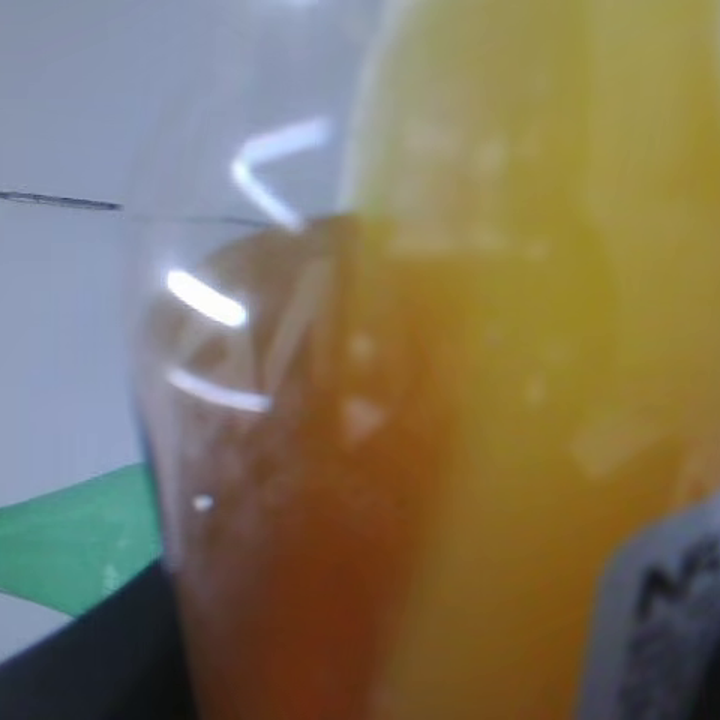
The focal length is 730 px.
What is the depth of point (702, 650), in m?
0.073
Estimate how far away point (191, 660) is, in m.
0.079
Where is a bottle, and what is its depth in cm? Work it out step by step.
Pixel: (60, 548)
Opposite edges: (34, 498), (57, 609)
Size in the image = sqrt((57 - 34)**2 + (609 - 498)**2) = 113 px
Real size ~ 4.1 cm
Depth = focal length * real size / size in the image = 730 * 4.1 / 113 = 26.5 cm
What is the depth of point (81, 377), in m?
0.350
